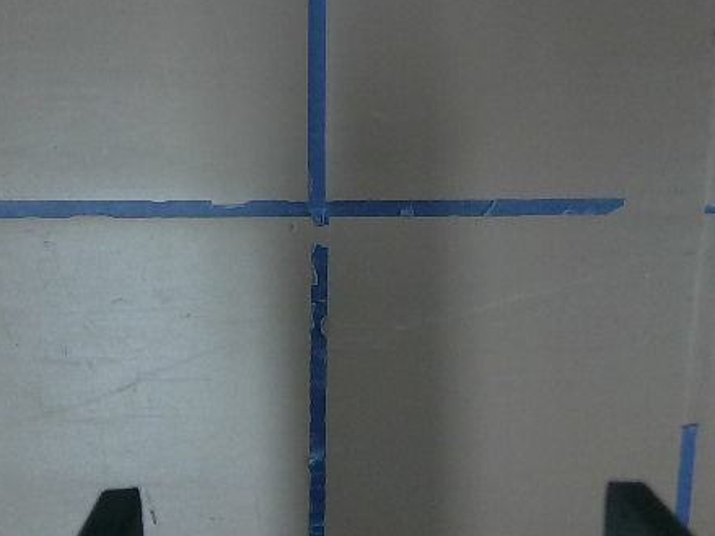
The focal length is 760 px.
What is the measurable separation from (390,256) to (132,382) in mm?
174

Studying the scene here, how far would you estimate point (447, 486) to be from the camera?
19.55 inches

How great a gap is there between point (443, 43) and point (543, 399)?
23.1 cm

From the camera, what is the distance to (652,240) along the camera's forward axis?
478 mm

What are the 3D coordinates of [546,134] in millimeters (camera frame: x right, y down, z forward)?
(112, -80, 456)

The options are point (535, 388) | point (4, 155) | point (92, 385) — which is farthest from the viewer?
point (535, 388)

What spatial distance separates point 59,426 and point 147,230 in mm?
134

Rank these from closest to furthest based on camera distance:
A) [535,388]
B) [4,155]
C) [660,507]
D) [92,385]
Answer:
[660,507], [4,155], [92,385], [535,388]

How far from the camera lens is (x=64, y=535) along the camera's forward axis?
0.472m

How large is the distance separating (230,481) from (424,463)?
0.123 meters

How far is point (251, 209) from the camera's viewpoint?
44.3cm

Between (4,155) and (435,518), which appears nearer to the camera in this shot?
(4,155)

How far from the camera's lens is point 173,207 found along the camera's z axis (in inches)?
17.23

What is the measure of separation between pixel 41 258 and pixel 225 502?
190 mm

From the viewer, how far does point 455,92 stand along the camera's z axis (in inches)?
17.45

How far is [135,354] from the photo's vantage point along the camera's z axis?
0.454 meters

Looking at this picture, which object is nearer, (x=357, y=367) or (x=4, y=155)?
(x=4, y=155)

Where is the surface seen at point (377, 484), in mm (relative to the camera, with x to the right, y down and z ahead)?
(12, 138, 490)

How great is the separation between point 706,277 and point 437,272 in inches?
6.70

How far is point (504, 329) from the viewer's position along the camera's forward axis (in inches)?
18.84

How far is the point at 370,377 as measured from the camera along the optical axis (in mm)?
475

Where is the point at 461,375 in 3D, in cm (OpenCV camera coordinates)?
(6.5, 6.7, 48.2)

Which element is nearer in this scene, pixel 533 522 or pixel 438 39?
pixel 438 39
